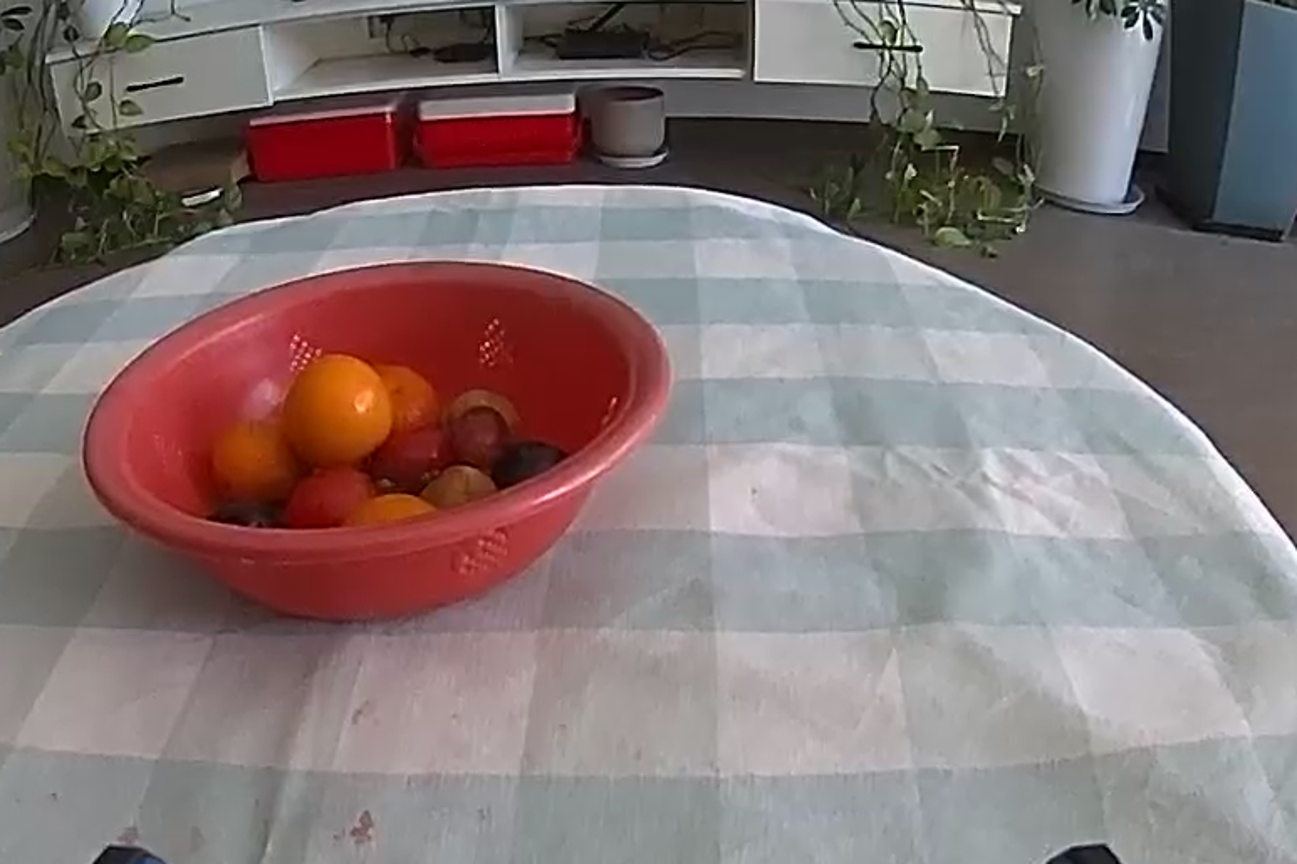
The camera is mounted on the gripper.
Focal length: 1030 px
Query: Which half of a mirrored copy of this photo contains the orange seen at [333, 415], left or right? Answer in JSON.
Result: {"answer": "right"}
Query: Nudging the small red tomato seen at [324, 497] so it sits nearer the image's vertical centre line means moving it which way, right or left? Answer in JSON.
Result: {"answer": "right"}
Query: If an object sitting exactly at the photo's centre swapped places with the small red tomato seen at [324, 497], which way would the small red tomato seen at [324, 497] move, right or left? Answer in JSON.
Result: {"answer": "right"}
